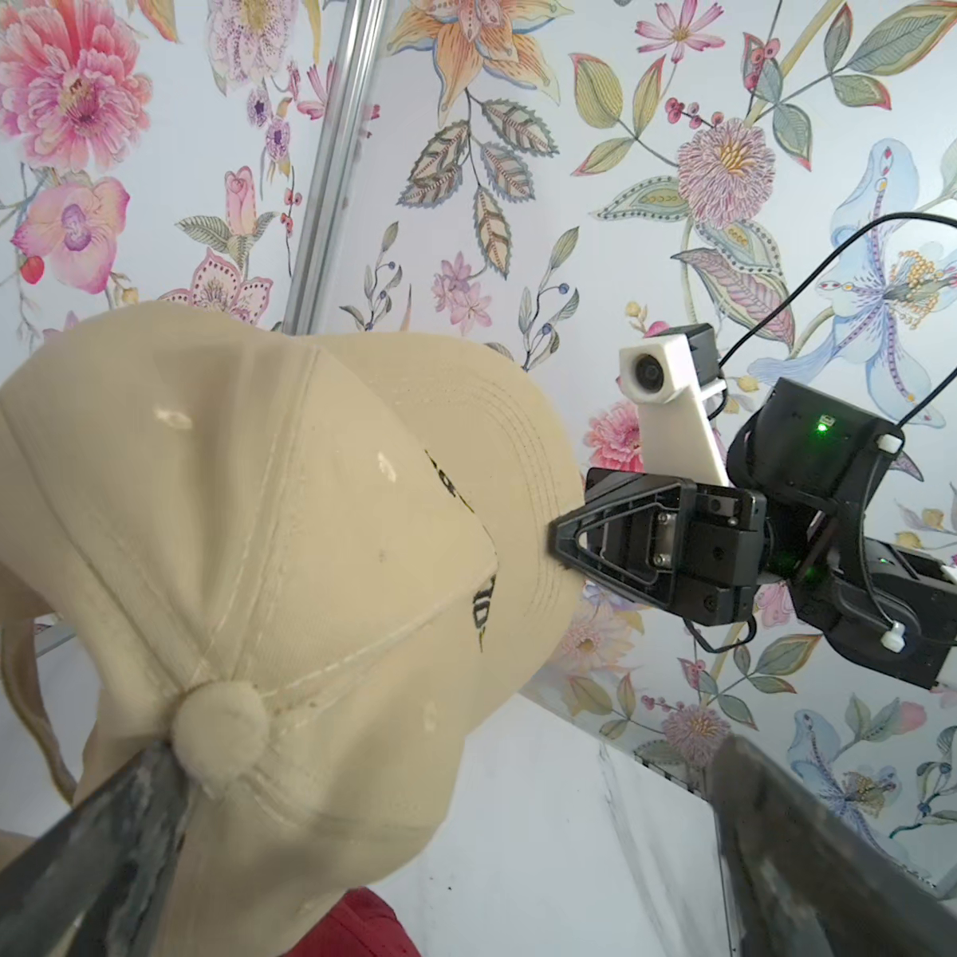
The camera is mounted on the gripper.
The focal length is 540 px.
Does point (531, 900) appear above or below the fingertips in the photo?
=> below
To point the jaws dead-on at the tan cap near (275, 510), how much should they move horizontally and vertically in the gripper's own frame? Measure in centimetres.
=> left by 3.4, up by 3.5
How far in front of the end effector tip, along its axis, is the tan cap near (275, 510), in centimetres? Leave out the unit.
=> 2.6
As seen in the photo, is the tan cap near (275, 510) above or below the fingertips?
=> above
